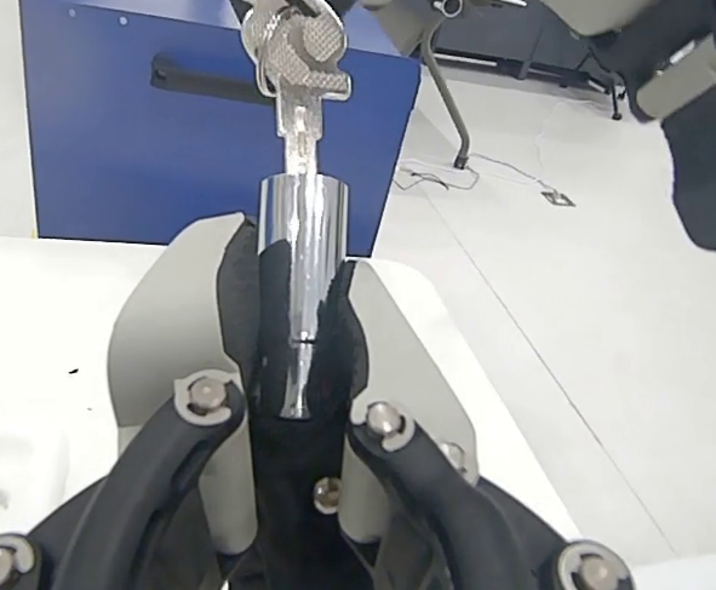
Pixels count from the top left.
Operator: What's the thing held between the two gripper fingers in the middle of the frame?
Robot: It's a shiny, chrome-like metal cylinder.
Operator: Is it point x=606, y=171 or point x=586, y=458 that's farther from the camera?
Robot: Point x=606, y=171 is the farther one.
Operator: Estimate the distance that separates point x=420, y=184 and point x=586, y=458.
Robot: Best guess: 140 cm.
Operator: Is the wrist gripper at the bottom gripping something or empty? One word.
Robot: Gripping
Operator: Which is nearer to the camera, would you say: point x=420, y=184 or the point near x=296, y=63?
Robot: the point near x=296, y=63
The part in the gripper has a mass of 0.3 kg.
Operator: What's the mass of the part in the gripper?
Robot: 0.3 kg
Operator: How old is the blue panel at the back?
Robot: Can't tell from the photo.
